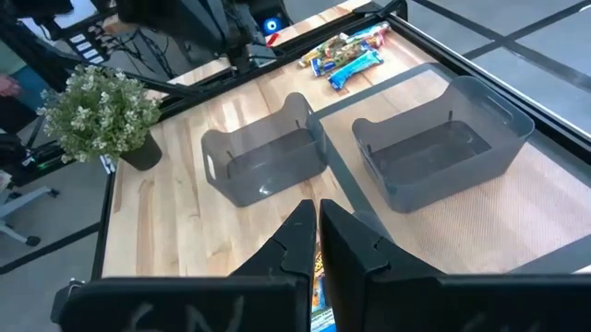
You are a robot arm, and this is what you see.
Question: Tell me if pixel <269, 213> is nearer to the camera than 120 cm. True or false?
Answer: True.

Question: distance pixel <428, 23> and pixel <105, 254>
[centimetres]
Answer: Looks like 242.3 cm.

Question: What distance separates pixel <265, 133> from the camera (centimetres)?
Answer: Around 57.2 cm.

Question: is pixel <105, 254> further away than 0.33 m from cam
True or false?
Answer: True.

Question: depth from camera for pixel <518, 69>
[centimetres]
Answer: Depth: 165.5 cm.

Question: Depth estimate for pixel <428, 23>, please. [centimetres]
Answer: Somewhere near 218.5 cm.

